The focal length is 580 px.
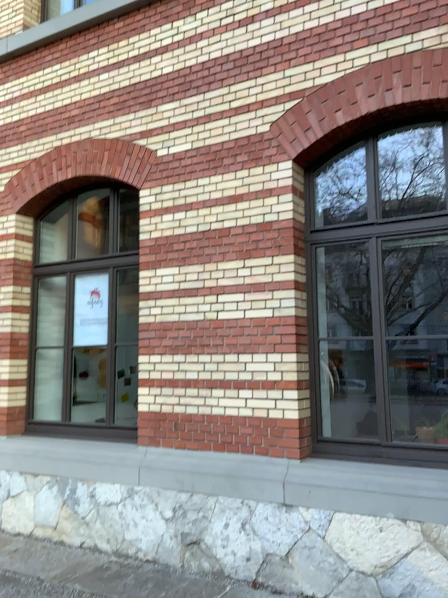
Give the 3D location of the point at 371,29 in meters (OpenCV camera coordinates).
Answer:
(1.14, -2.07, 4.40)

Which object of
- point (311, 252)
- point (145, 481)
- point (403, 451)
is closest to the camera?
point (403, 451)

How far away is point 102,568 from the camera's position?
4.49 meters

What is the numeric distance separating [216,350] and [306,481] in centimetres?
126

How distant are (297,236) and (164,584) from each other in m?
2.76

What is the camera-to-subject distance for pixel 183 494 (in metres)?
4.74

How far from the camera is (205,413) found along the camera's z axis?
4842mm

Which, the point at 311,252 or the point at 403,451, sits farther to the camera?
the point at 311,252

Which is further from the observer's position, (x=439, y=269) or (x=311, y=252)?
(x=311, y=252)

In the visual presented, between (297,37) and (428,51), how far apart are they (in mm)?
1126

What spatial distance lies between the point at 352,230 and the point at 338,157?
65 centimetres

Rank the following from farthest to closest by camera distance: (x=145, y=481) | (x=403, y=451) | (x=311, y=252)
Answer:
(x=145, y=481) → (x=311, y=252) → (x=403, y=451)

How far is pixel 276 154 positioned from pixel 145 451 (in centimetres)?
272

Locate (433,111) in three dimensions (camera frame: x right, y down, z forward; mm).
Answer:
(1549, -1384, 4237)

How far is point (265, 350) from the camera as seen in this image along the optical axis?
15.1 ft

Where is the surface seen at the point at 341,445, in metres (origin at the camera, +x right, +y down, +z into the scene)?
(0.90, 1.12, 4.47)

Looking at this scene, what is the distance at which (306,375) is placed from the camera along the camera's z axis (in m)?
4.48

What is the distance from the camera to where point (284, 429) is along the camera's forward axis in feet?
14.7

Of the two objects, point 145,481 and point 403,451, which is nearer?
point 403,451

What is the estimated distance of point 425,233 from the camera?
4.29 metres

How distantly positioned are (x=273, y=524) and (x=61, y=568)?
1648 mm

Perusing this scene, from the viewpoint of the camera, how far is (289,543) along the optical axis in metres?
4.25

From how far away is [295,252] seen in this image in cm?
455
